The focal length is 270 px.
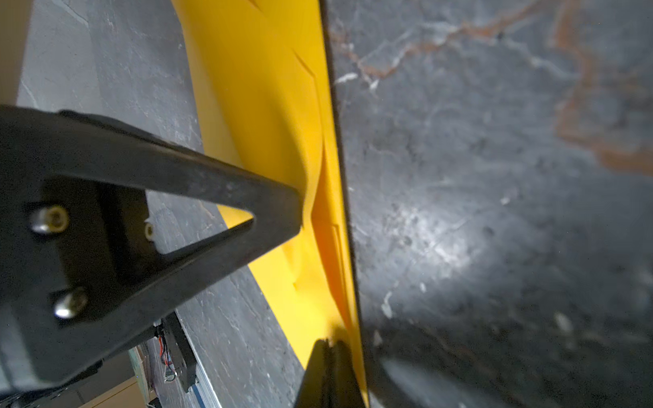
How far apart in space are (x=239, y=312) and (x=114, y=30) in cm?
25.8

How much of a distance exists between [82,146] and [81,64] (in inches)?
19.22

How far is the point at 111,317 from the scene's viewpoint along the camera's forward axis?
75mm

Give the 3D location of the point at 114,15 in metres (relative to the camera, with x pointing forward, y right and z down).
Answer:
(0.228, -0.179, -0.151)

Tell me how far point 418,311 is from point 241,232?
5.6cm

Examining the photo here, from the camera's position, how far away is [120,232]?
92 mm

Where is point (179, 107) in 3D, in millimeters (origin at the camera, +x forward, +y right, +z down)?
(165, -90, -55)

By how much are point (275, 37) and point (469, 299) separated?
0.088m

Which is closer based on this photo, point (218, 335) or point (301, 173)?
point (301, 173)

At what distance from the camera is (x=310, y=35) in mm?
74

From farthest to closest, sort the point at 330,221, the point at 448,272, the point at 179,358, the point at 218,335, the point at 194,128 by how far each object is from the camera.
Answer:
the point at 179,358 → the point at 218,335 → the point at 194,128 → the point at 330,221 → the point at 448,272

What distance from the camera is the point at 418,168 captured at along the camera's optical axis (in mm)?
62

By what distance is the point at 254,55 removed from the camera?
0.311 feet

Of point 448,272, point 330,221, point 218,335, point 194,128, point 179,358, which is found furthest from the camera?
point 179,358

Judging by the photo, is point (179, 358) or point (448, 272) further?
point (179, 358)

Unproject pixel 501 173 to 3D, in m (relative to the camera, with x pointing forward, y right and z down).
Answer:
(0.050, 0.033, -0.005)

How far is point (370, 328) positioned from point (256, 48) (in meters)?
0.096

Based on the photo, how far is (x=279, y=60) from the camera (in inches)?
3.39

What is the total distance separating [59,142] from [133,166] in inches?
0.58

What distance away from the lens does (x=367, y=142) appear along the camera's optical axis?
0.232 feet

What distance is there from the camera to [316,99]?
78 millimetres

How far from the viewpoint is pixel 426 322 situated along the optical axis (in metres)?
0.070
